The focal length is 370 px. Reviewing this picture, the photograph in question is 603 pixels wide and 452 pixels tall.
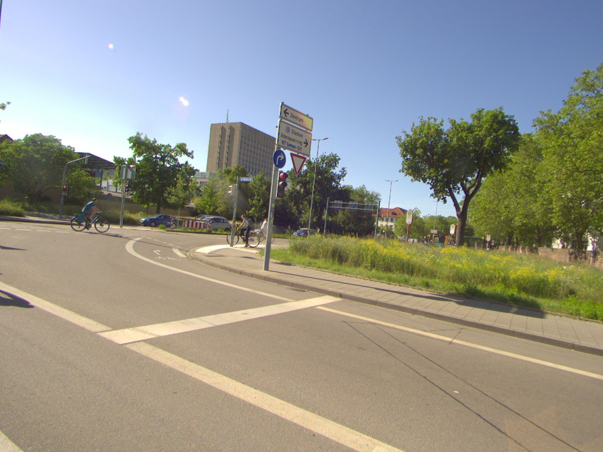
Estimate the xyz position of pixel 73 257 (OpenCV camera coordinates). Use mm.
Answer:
(-6607, 868, 10900)

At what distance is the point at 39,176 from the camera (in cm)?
3777

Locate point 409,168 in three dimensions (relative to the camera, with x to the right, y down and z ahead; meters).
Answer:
(7.64, -3.91, 26.31)

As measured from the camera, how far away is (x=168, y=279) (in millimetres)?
9208

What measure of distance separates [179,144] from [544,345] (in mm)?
55637

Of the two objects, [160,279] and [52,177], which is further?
[52,177]

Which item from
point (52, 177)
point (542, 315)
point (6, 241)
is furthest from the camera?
point (52, 177)

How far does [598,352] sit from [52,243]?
15.8 metres

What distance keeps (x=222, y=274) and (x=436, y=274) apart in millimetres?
7433

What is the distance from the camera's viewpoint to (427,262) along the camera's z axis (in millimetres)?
13455

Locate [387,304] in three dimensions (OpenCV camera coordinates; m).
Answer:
(2.09, 1.83, 8.94)

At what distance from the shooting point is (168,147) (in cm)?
5673

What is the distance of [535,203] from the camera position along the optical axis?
41333mm

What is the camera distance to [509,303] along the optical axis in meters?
10.1

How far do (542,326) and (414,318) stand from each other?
2.85 m

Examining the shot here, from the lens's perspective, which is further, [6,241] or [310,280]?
[6,241]

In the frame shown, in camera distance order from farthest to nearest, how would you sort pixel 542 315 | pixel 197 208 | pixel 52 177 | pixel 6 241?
pixel 197 208 → pixel 52 177 → pixel 6 241 → pixel 542 315

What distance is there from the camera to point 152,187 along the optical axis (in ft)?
168

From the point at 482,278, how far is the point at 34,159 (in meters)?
42.2

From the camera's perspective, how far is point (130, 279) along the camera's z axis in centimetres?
850

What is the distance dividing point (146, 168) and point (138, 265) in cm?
4489

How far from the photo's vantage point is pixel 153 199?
2005 inches

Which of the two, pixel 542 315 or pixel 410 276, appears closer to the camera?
pixel 542 315
